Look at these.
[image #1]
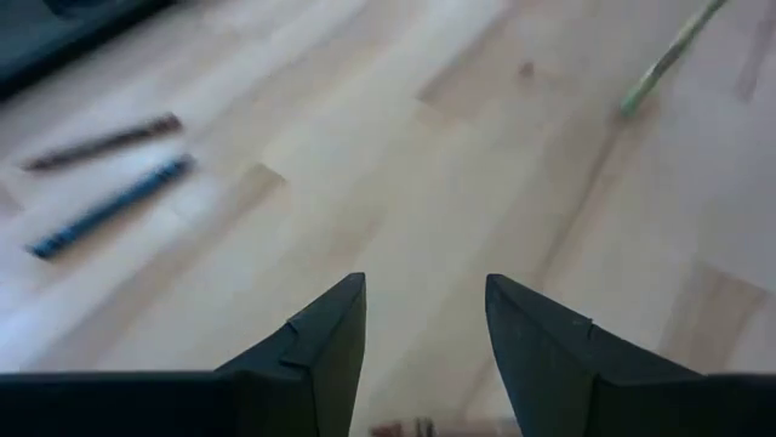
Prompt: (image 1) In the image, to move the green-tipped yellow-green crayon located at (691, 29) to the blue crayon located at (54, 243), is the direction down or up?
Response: down

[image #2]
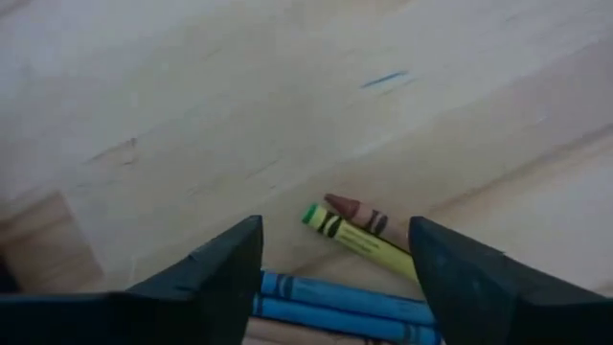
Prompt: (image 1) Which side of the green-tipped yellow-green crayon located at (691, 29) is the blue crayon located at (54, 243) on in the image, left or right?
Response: left

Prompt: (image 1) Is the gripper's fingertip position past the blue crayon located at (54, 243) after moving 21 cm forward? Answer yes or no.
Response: yes

